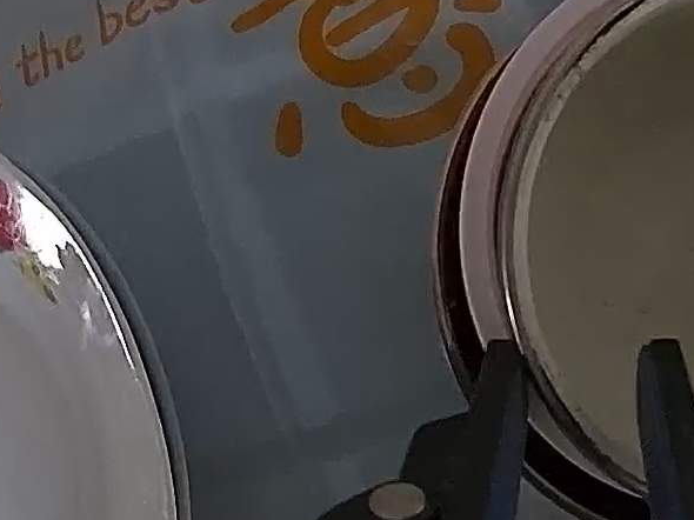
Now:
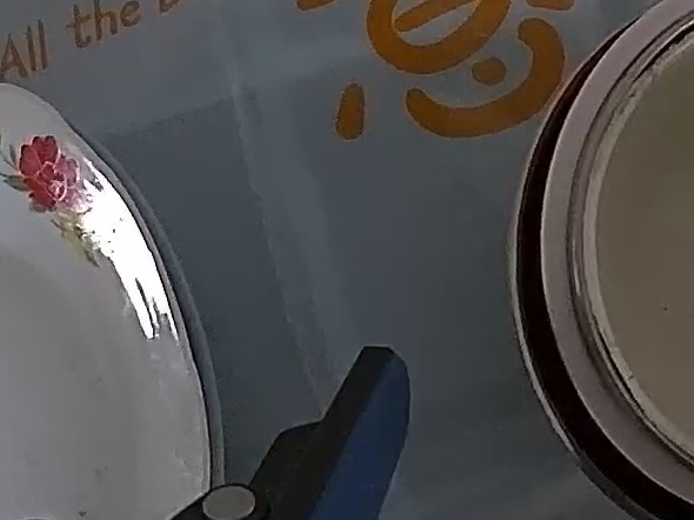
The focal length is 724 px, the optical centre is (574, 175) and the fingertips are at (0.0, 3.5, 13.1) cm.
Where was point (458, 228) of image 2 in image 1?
[396, 237]
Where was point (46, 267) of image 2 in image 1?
[13, 308]
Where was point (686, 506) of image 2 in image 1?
[628, 498]
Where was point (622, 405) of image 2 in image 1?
[549, 403]
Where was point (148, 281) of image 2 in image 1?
[104, 314]
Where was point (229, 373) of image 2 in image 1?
[185, 398]
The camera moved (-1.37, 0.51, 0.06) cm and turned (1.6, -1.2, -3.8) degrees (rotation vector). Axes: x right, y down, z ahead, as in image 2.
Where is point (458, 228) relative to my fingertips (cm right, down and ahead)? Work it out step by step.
Match in image 1: (396, 237)
Lens distortion: small
With the camera's turn undone = (396, 237) rotated by (-1.6, 1.2, 3.8) degrees = (407, 246)
Parallax in x = 407 − 458 = -51 px
Pixels from centre = 407 − 574 = -167 px
Depth = (focal length × move right − pixels from centre × move ahead) ÷ parallax = (724 × (-1.37) − (-167) × 0.06) ÷ (-51) = (-991.88 − (-10.02)) ÷ (-51) = -981.86 ÷ (-51) = 19.3 cm
Right of the camera = (x − centre x) × depth ÷ focal length = (458 − 574) × 19.3 ÷ 724 = -3.1 cm
Down from the camera = (y − centre y) × depth ÷ focal length = (228 − 175) × 19.3 ÷ 724 = 1.4 cm
Offset = (right, down, depth) − fingertips = (-3.1, 1.4, 19.3) − (0.0, 3.5, 13.1) = (-3.1, -2.1, 6.2) cm
Is that point where the fingertips would close? no
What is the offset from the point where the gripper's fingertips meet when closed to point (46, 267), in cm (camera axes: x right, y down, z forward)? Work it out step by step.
Match in image 1: (13, 308)
Lens distortion: too large to triangulate
Depth by eye ≈ 15.2 cm
Right of the camera ≈ -13.9 cm
Down from the camera ≈ 2.4 cm
Offset = (right, down, depth) − fingertips = (-13.9, 2.4, 15.2) − (0.0, 3.5, 13.1) = (-13.9, -1.1, 2.1) cm
Is that point where the fingertips would close? no
